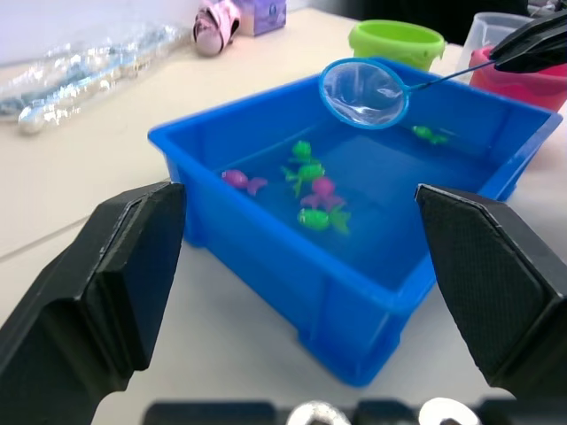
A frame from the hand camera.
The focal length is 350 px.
> What depth does the camera see point (317, 203) at? Answer in centimetres. Answer in a sentence.
The depth of point (317, 203) is 28.4 cm.
> Could you estimate how far point (514, 384) is from the camera? Answer in centimetres. Answer in a sentence.
The distance between the lens and point (514, 384) is 6.3 cm.
> What's the z-distance of point (203, 263) from the camera? Answer in centimetres. Answer in a sentence.
From the viewpoint of this photo, point (203, 263) is 24.6 cm away.
> whats closer to the camera point (458, 308) or point (268, 330)
Answer in a sentence.
Comparing how far point (458, 308) and point (268, 330) are from the camera, the nearer is point (458, 308).
> Hey, which is nearer the camera, point (61, 67) or point (331, 281)? Answer in a sentence.
Between point (61, 67) and point (331, 281), the lens is nearest to point (331, 281).
> Report the point-to-point distance between point (61, 67) and point (268, 330). Answer in centimetres. Tell me briefly.
Straight-line distance, point (61, 67) to point (268, 330): 48.2 cm.
